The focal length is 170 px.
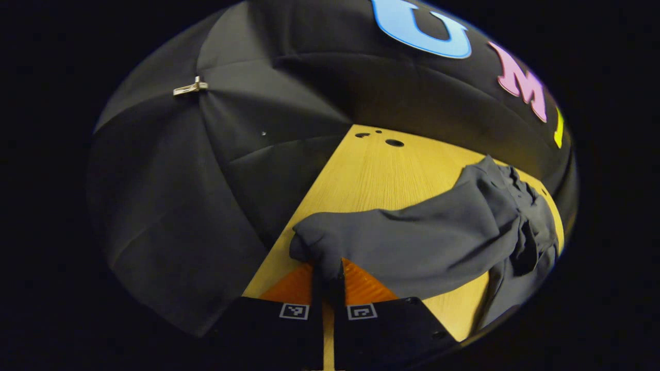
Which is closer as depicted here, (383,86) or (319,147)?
(383,86)

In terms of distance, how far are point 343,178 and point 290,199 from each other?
1.173ft

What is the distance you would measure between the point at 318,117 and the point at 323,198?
0.37 meters

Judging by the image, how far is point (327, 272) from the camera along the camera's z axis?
11.7 centimetres

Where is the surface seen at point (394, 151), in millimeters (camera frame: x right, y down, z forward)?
(162, -105, 380)

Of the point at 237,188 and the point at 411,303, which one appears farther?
the point at 237,188

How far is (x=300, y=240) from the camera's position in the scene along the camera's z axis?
15.6 cm

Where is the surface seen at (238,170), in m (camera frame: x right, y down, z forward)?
(-0.286, -0.063, 0.461)

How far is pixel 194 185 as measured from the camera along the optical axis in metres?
0.36

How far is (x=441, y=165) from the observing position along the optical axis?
33.0 cm

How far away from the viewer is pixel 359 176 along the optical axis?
28.7 cm

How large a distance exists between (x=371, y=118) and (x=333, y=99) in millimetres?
145

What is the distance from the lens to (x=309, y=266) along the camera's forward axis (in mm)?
124

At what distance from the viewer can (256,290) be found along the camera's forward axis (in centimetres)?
11.9

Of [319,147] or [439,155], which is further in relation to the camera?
[319,147]

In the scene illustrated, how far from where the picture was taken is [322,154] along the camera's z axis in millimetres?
571

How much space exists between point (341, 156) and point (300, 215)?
0.19 meters
